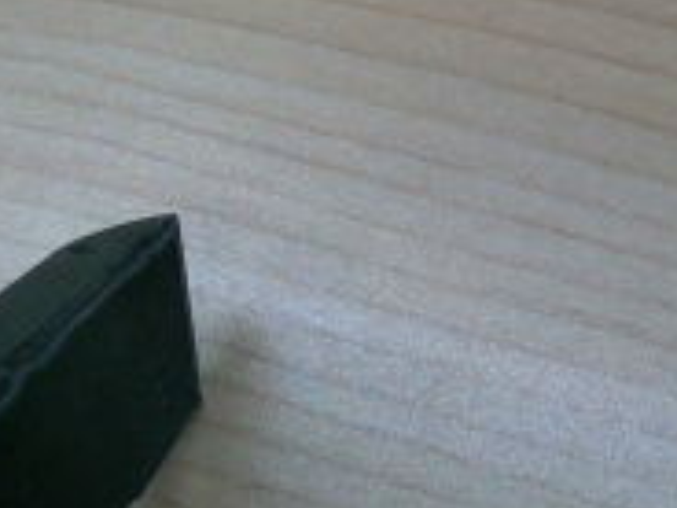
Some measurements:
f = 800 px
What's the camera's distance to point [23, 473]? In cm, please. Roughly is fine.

It's about 6cm away.

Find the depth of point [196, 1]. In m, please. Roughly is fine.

Close to 0.13m.

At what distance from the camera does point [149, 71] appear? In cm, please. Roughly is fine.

13cm.

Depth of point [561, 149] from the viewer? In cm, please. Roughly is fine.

11cm or so.

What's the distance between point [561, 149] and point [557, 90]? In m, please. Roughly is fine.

About 0.01m, straight-line.

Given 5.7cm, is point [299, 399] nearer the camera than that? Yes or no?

No.

